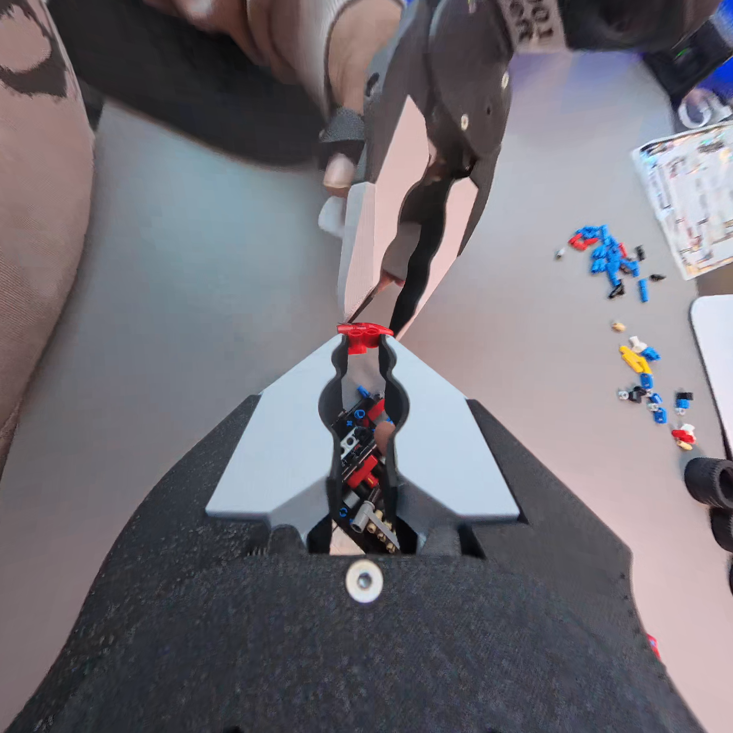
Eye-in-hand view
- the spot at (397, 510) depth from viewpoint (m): 0.077
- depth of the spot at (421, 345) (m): 0.243
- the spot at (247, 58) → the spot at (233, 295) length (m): 0.183
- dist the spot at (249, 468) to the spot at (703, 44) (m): 0.636
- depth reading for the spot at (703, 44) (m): 0.353
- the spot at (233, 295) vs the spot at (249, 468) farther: spot at (233, 295)
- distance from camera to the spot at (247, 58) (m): 0.230
